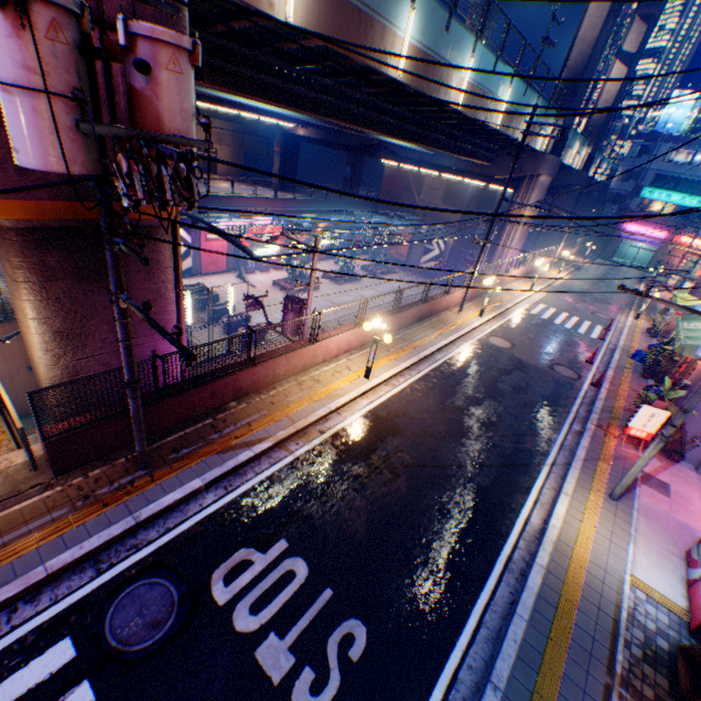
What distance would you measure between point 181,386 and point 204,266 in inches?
1068

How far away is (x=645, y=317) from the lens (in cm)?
2697

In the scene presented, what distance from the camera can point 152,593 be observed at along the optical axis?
20.0 ft

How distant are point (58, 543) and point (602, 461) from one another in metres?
14.0

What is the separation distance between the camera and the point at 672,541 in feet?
29.1

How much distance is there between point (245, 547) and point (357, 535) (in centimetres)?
235

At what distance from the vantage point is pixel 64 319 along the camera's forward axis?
24.8 feet

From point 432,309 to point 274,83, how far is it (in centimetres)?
1177

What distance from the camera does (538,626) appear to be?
21.6 ft

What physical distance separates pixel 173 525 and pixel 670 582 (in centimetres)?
1090

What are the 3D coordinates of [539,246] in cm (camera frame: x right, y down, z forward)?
(2135, -1173, 3977)

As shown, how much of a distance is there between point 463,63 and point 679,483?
57.7 feet

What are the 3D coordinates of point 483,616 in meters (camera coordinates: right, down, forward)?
(2.55, 5.10, 6.75)

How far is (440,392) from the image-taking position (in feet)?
43.1

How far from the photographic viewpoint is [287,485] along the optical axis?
845 centimetres

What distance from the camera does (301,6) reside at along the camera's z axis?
8.99 m

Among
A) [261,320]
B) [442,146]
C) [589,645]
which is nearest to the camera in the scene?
[589,645]

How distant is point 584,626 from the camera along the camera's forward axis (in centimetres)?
673

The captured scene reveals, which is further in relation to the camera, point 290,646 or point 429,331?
point 429,331

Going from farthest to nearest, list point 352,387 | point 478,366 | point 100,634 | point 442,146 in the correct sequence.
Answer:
point 442,146
point 478,366
point 352,387
point 100,634

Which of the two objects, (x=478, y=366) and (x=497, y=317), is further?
(x=497, y=317)

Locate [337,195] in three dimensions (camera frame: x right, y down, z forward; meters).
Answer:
(-1.94, -24.09, 54.92)

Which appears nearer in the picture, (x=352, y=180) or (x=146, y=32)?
(x=146, y=32)
